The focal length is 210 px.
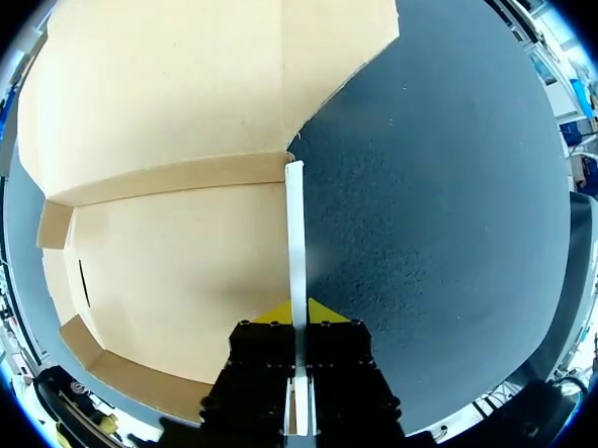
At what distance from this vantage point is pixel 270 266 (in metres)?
0.111

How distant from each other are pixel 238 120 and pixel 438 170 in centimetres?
12.2

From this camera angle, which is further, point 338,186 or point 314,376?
point 338,186

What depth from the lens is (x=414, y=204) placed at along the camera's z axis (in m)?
0.109

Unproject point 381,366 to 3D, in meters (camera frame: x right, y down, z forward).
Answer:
(0.057, 0.098, 0.115)

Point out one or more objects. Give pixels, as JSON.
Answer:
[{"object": "upright side wall", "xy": [294, 237]}]

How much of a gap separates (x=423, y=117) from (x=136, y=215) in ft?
0.642

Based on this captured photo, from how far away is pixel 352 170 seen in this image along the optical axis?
0.355 feet

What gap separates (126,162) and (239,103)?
0.088 m

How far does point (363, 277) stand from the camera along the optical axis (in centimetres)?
11.1

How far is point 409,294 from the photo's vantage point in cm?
11.2

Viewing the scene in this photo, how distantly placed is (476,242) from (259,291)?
14.8 centimetres

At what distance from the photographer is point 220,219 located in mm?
110

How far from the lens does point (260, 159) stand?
106 millimetres

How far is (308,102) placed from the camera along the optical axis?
0.106 meters

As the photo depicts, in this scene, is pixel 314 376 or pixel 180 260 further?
pixel 180 260

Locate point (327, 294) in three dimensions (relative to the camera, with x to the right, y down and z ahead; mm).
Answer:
(15, 39, 112)
